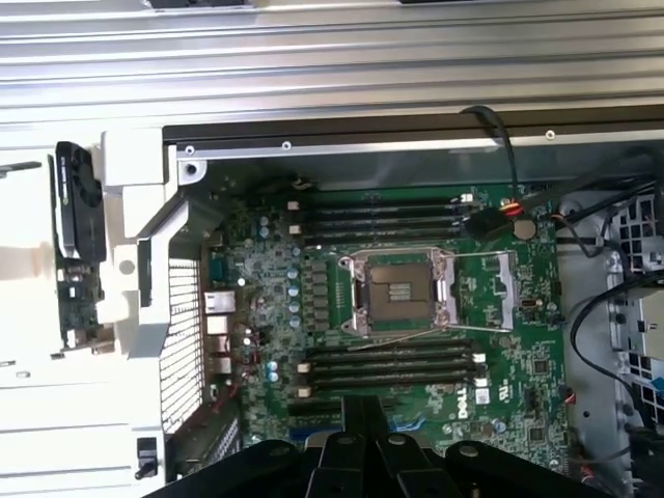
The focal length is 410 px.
Determine the distance from the open processor socket @ (399, 291) to the point at (325, 337). Report lengths in cm. Answer in a sentence. -> The Euclidean distance from the open processor socket @ (399, 291) to the point at (325, 337) measures 7.7 cm.
whats closer to the camera the open processor socket @ (399, 291) or the point at (552, 192)
Answer in a sentence. -> In the depth comparison of the open processor socket @ (399, 291) and the point at (552, 192), the closer one is the point at (552, 192).
Determine whether the point at (111, 33) is positioned at a distance of less than 60 cm from the camera. Return a boolean. -> true
What's the z-distance of the point at (492, 221) from the camera? Report lengths in cm. Answer in a sentence. -> The distance between the camera and the point at (492, 221) comes out to 22.7 cm.
What depth does the camera see the point at (570, 17) at? Report lengths in cm. Answer in a sentence. -> Looking through the camera, the point at (570, 17) is about 38.8 cm away.
How far away does the point at (130, 107) sit from the point where this was shot? Report lengths in cm. Answer in a sentence. -> From the lens, the point at (130, 107) is about 38.4 cm away.
What is the depth value of the point at (171, 335)? Report lengths in cm. Answer in a sentence. -> The image puts the point at (171, 335) at a depth of 26.2 cm.
